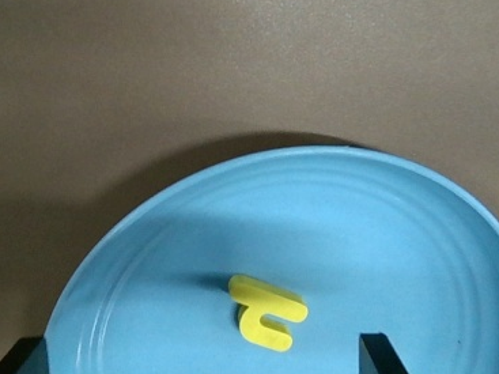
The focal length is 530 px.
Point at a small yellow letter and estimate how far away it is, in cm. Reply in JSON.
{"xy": [259, 298], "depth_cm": 20.2}
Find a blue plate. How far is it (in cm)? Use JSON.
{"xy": [389, 250], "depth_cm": 21.2}
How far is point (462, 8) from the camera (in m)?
0.194
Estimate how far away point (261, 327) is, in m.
0.205
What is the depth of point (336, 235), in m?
0.208
